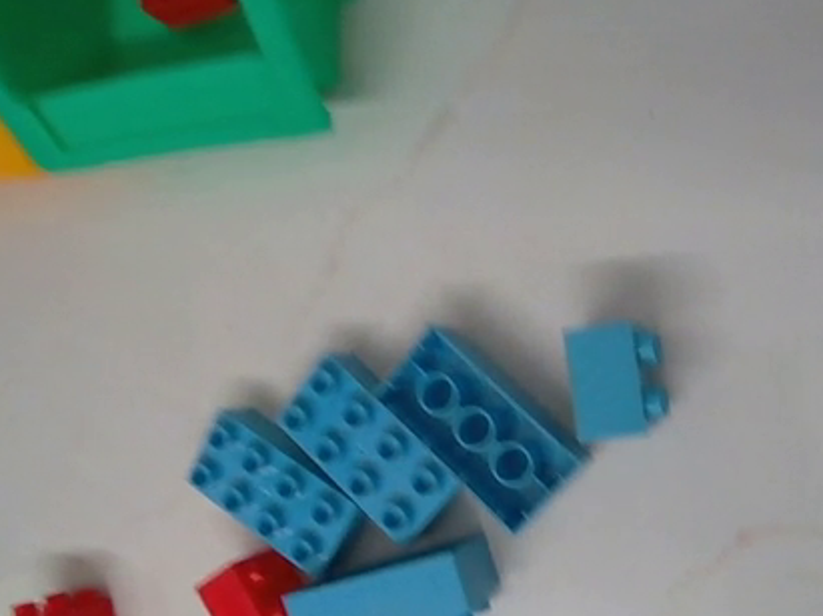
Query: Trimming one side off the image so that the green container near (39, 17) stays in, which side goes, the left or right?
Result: right
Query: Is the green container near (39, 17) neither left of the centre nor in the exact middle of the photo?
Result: no
